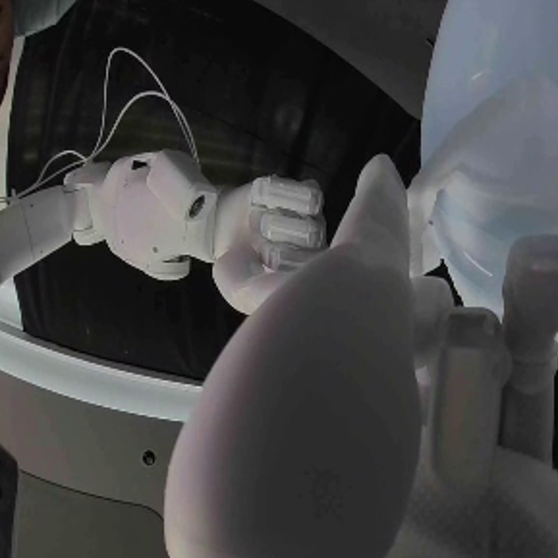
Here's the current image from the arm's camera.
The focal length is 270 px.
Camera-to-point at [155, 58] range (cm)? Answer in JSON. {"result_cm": 85.0}
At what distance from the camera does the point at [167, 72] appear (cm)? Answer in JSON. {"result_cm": 88.3}
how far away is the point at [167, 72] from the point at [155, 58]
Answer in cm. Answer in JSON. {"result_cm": 6.5}
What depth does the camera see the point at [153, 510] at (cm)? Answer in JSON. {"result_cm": 111.6}
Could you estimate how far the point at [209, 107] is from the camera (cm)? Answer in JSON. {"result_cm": 97.8}
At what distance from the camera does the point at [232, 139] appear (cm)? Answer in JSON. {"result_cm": 105.7}
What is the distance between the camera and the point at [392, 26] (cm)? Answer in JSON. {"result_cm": 28.2}
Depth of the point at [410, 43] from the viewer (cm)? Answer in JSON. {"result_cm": 29.6}
